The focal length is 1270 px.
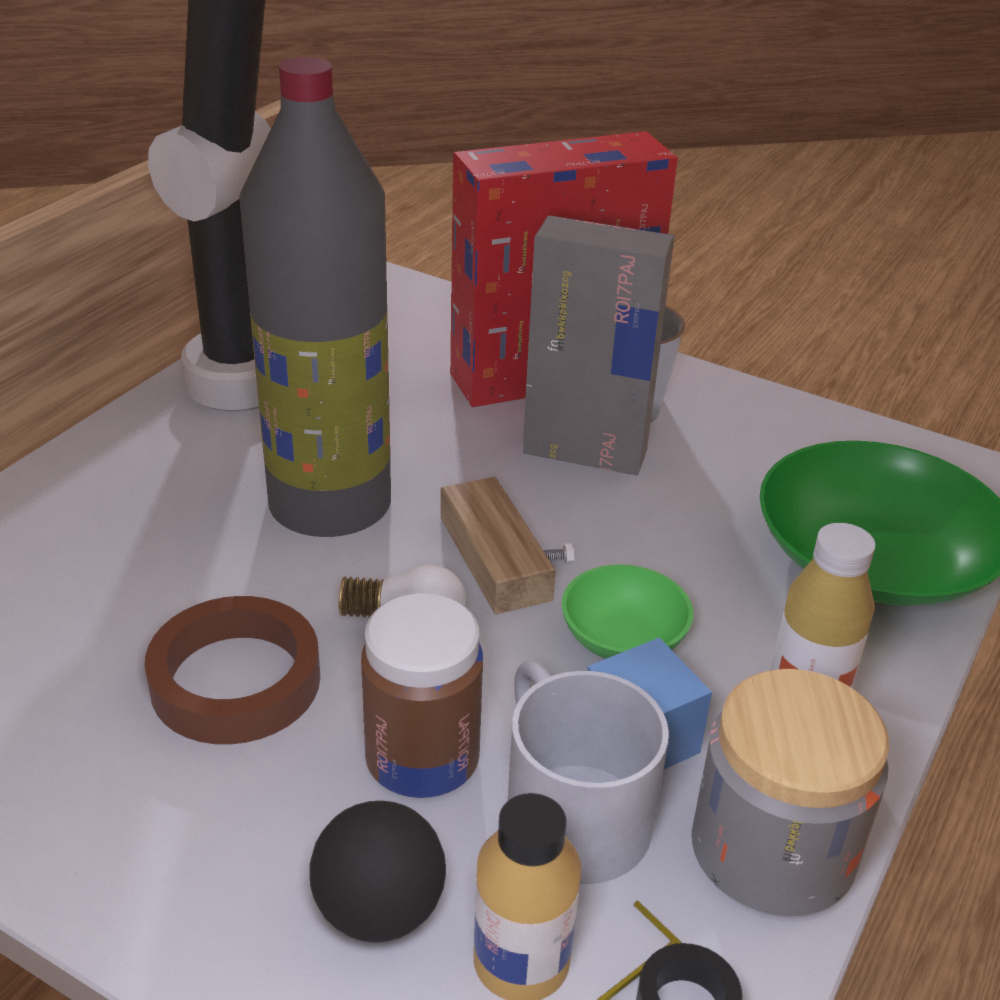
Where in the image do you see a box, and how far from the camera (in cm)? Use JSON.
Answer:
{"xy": [594, 342], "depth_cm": 89.5}

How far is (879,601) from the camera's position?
2.662 ft

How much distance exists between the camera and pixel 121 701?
29.56 inches

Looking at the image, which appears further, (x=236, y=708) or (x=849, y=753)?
(x=236, y=708)

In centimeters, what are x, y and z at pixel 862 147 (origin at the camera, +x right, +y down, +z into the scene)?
(96.1, -93.5, 337.0)

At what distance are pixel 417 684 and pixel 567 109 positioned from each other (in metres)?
2.758

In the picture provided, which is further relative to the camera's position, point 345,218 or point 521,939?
point 345,218

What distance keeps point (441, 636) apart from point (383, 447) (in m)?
0.241

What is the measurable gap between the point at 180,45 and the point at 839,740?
2.683 m

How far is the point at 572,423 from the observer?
939 mm

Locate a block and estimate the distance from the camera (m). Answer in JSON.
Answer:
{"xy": [497, 545], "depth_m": 0.833}

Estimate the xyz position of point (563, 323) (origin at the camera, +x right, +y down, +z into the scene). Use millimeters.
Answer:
(45, -124, 893)

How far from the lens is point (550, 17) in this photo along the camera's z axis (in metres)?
3.030

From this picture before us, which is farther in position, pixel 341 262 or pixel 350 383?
pixel 350 383

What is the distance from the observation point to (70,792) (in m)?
0.696

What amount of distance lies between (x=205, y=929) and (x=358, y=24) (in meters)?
2.658

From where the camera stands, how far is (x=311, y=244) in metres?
0.747

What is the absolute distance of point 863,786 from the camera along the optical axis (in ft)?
1.959

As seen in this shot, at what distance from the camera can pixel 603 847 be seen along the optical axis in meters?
0.643
